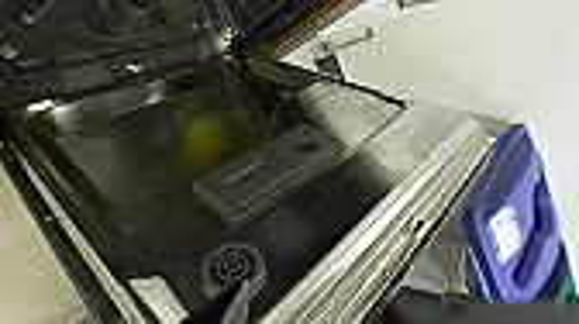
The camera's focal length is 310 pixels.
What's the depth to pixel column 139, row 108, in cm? I'd estimate 62.6 centimetres.
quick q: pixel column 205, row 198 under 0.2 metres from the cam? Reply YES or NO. NO.
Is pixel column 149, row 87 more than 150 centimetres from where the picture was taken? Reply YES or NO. NO.
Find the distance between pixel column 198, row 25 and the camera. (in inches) Depth: 31.6 inches.
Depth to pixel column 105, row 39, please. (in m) 0.666 metres or so.
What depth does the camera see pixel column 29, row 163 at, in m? The camera is 0.432 metres from pixel column 29, row 163.
